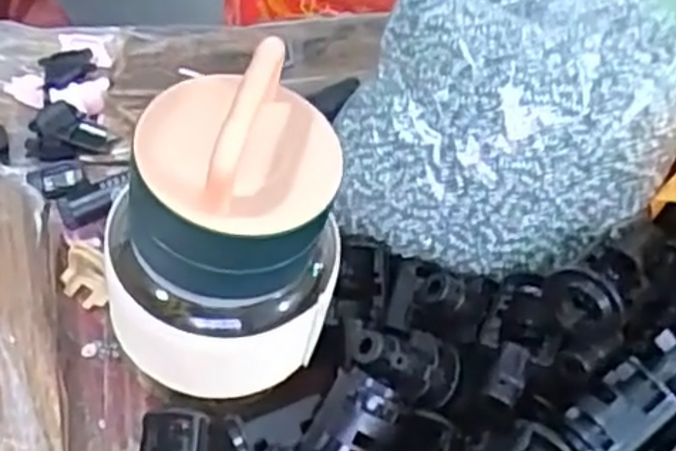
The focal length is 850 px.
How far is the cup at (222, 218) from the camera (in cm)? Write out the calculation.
Edges: (266, 37), (257, 394)
Real span ~ 11.2 cm
Span in pixels = sqrt((266 - 257)**2 + (394 - 37)**2) = 357 px
Depth = focal length * real span / span in pixels = 850 * 11.2 / 357 = 26.7 cm
